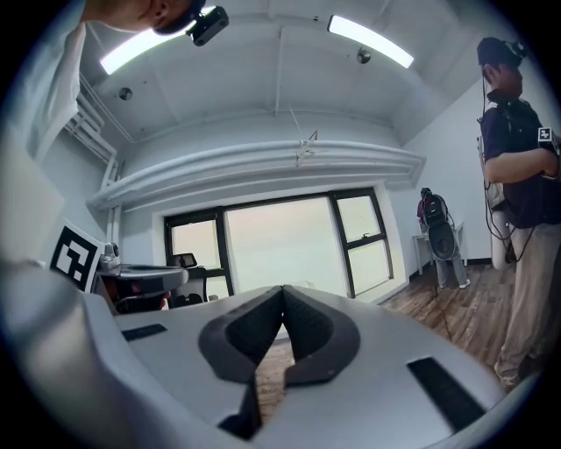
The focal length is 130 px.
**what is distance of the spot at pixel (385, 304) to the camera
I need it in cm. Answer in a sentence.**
The estimated depth of the spot at pixel (385, 304) from the camera is 134.7 cm.

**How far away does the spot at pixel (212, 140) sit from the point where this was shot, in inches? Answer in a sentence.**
The spot at pixel (212, 140) appears at a camera distance of 62.0 in.

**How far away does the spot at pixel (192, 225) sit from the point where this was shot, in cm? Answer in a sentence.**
Along the camera's viewing axis, the spot at pixel (192, 225) is 174.1 cm out.

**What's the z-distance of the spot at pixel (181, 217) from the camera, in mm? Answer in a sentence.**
The spot at pixel (181, 217) sits 1699 mm from the camera.

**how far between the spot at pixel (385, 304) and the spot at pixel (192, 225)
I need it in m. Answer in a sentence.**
The real-world distance between the spot at pixel (385, 304) and the spot at pixel (192, 225) is approximately 2.967 m.

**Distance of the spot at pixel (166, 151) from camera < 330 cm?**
Yes

